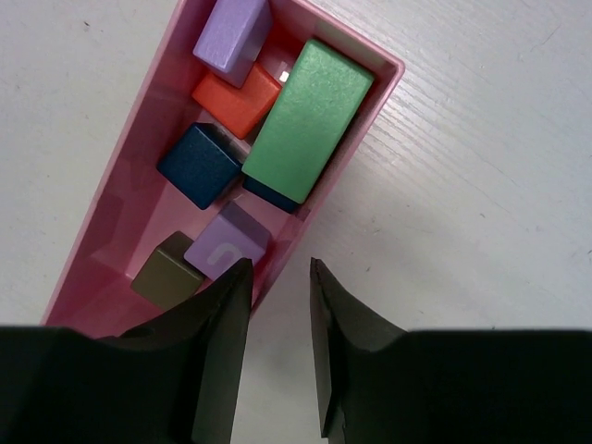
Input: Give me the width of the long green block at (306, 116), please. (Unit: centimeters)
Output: 3.0 cm, roughly.
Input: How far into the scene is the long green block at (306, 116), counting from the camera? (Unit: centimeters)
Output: About 14.2 cm from the camera.
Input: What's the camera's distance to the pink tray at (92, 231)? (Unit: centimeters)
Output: Maybe 14.8 cm.
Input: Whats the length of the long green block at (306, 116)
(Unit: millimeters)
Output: I'd put the long green block at (306, 116) at 75 mm.
